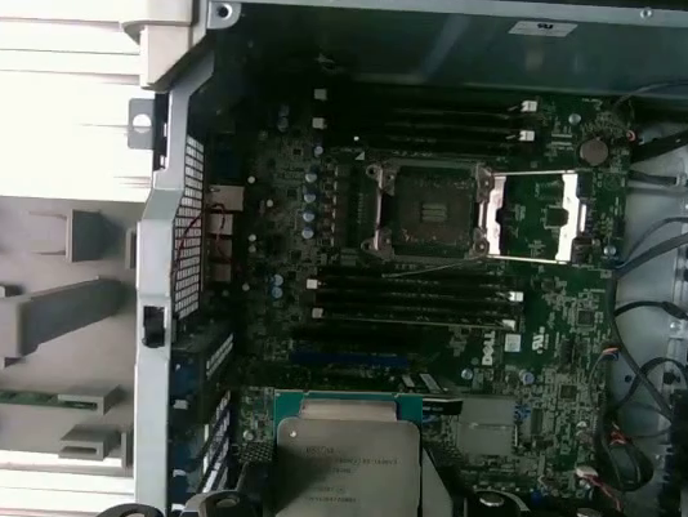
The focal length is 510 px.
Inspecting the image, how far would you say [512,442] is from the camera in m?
0.393

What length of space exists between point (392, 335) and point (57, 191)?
0.943 feet

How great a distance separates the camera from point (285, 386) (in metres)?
0.319

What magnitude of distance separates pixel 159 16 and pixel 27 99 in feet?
0.766

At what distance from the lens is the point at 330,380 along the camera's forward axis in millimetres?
340

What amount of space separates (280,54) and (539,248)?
234 mm

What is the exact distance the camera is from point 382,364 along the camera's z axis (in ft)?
1.263

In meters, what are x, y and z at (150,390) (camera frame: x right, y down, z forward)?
(-0.092, 0.062, 0.235)

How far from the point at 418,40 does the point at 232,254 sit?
0.191 meters

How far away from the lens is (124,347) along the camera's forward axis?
1.303 feet

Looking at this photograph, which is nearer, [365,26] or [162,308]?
[162,308]

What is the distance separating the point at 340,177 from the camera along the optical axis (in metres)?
0.375

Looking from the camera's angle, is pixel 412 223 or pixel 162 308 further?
pixel 412 223

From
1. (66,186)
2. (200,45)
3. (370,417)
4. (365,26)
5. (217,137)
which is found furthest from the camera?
(66,186)

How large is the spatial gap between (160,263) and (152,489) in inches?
4.27

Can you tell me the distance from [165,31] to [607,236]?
1.099 ft

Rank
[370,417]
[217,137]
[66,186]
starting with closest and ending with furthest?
[370,417] < [217,137] < [66,186]

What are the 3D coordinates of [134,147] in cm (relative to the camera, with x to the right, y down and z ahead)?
(-10.2, -5.4, 24.4)

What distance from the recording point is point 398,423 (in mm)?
147

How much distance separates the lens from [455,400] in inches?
12.85

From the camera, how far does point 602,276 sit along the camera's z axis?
39.3 cm

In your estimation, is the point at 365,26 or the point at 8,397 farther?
the point at 8,397

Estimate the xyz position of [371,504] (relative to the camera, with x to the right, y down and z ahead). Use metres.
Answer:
(0.008, 0.072, 0.147)
